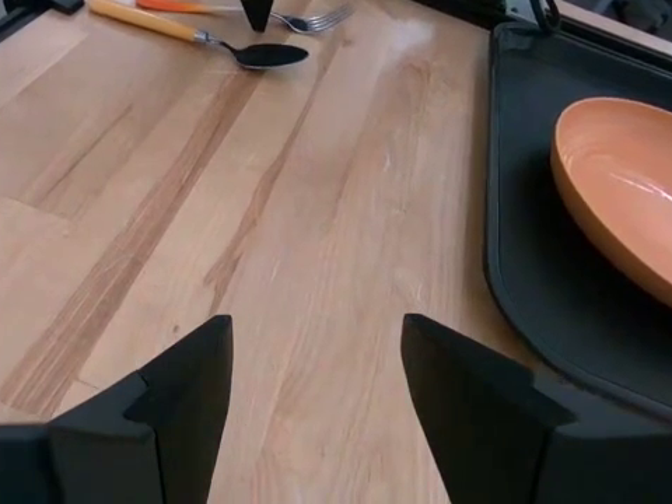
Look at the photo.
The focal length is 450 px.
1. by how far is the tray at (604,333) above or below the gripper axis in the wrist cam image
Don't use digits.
Down nine centimetres.
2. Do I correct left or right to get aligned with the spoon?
Left.
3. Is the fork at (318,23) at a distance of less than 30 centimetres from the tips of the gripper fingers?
No.
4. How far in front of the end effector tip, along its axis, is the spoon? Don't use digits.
Thirty centimetres.
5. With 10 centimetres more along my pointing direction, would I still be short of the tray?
Yes.
